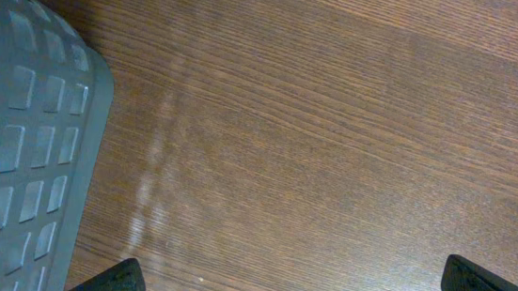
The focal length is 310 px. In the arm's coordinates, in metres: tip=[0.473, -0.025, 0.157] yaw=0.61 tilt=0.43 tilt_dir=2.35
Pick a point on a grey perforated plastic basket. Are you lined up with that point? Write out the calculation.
Grey perforated plastic basket: pixel (53, 77)
Going straight down, the gripper lands at: (308, 198)
Gap right in the picture ≈ -0.153 m
Gap up in the picture ≈ 0.083 m
Picture right, in the arm's axes = (cos(yaw), sin(yaw)) = (cos(0.61), sin(0.61)) = (0.820, 0.573)
Picture up, in the arm's axes = (-sin(yaw), cos(yaw)) = (-0.573, 0.820)
Move = gap right × picture right + gap up × picture up = -0.153 × (0.820, 0.573) + 0.083 × (-0.573, 0.820) = (-0.173, -0.020) m
Target = tip + move = (0.473, -0.025) + (-0.173, -0.020) = (0.300, -0.045) m
Distance to move = √((-0.173)² + (-0.020)²) = 0.174 m
Lined up (within 0.02 m)? 0.174 ≥ 0.02, so no
